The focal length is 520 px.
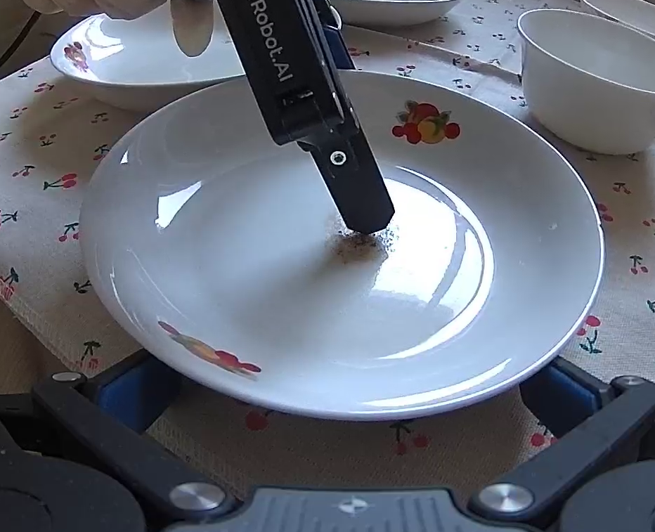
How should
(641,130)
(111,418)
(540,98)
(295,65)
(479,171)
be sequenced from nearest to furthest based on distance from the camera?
(111,418), (295,65), (479,171), (641,130), (540,98)

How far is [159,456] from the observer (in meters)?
0.068

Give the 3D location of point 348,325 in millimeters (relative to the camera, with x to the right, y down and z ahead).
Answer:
(6, 17, 151)

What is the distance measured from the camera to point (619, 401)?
7.9cm

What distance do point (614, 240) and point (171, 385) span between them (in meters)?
0.188

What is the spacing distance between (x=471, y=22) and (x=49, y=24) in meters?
1.538

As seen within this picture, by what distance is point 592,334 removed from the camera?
0.557ft

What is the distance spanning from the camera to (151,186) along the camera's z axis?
0.171 metres

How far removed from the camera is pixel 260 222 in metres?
0.176

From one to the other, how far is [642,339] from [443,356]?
0.088m

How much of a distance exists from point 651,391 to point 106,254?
0.133m

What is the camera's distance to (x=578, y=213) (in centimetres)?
15.6

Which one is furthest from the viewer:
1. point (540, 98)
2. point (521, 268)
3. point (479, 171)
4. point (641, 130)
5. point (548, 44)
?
point (548, 44)

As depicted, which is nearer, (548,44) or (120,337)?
(120,337)

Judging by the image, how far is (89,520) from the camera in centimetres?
5.2

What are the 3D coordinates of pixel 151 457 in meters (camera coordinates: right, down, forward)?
(-0.025, 0.027, 0.068)

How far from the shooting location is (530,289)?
15.0cm

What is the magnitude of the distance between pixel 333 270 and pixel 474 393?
0.070 meters

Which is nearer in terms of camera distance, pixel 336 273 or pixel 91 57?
pixel 336 273

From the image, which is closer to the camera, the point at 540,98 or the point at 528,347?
the point at 528,347

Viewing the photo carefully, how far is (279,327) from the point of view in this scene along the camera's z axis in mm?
151

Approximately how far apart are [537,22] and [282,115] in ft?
0.729

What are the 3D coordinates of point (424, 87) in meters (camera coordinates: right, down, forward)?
(0.041, -0.076, 0.211)
